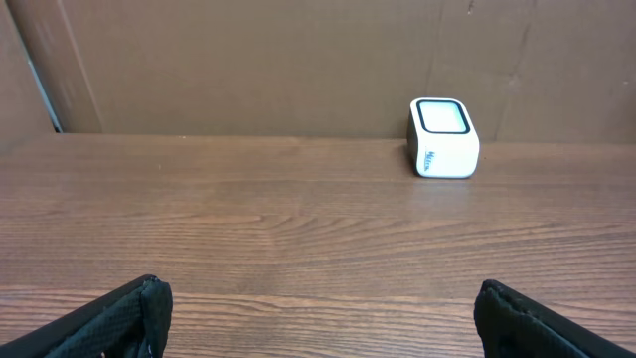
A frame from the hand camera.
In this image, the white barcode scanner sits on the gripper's right.
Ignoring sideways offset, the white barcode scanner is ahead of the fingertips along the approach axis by 38.9 cm.
